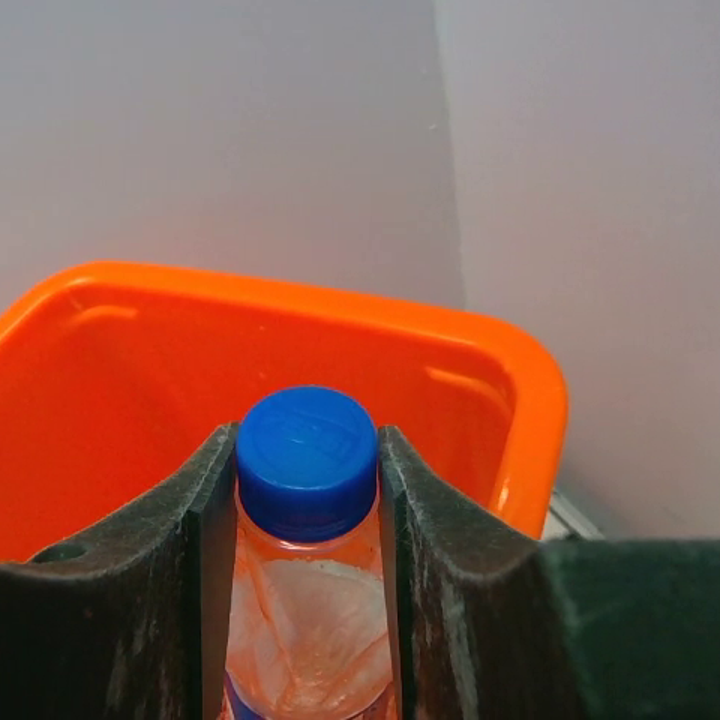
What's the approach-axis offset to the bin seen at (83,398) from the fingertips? It's 0.130 m.
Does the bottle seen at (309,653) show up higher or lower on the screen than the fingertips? The bottle seen at (309,653) is lower in the picture.
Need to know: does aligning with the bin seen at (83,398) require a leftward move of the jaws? Yes
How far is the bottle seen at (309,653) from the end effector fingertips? Close to 0.056 m.
